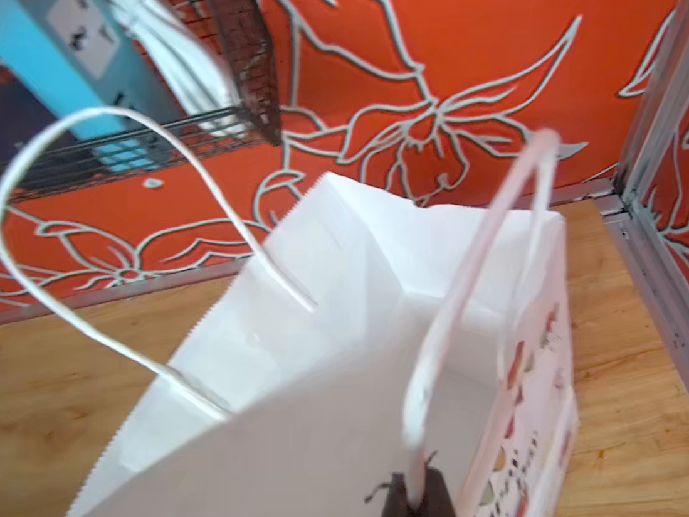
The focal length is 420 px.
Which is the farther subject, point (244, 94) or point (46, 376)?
point (46, 376)

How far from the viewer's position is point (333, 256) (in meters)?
0.268

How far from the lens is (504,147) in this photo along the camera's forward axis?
496mm

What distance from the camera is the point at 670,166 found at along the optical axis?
1.444 ft

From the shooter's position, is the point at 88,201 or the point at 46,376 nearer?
the point at 88,201

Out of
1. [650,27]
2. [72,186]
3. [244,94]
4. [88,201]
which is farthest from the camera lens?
[88,201]

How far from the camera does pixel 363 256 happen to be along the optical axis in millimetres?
277

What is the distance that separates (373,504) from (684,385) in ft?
1.190

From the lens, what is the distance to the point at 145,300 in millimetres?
613

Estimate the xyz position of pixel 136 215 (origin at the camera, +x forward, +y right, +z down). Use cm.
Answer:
(55.8, -24.3, -4.9)

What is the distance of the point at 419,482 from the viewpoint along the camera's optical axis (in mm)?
86

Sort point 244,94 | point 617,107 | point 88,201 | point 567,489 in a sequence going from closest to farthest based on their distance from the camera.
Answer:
point 244,94 → point 567,489 → point 617,107 → point 88,201

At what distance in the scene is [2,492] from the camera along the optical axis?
0.519 meters

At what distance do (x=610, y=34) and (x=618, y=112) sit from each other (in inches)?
4.01

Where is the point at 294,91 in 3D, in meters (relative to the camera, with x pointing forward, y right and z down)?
(0.437, -0.046, -0.157)

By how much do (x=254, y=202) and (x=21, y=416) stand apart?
1.162 feet

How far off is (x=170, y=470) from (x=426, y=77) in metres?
0.378

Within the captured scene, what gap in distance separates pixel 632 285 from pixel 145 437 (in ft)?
1.553

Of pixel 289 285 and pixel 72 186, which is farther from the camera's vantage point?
pixel 72 186

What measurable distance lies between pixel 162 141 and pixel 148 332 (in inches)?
14.26

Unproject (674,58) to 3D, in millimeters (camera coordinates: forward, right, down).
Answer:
(374, 335, -190)

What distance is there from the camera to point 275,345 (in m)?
0.258

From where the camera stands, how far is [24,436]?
0.550 metres
